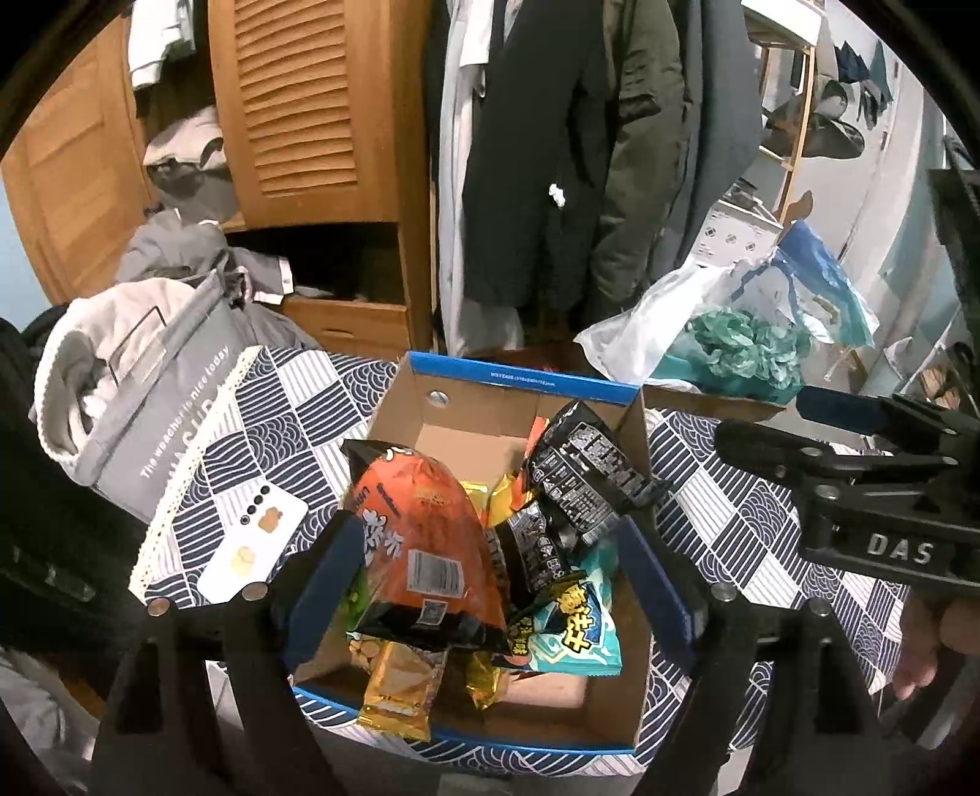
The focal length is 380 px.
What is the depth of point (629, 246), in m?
0.484
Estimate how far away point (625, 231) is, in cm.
46.8
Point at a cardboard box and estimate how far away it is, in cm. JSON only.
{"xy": [464, 413], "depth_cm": 40.5}
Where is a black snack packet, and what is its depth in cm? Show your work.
Pixel: (576, 463)
Opposite edges: (557, 505), (618, 445)
Apparent span = √((618 - 557)² + (505 - 445)²) = 86 px
True span ≈ 6.5 cm
Depth = focal length × true span / apparent span = 380 × 6.5 / 86 = 28.7 cm
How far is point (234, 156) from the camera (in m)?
0.501
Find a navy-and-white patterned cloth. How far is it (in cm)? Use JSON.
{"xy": [283, 413], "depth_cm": 43.8}
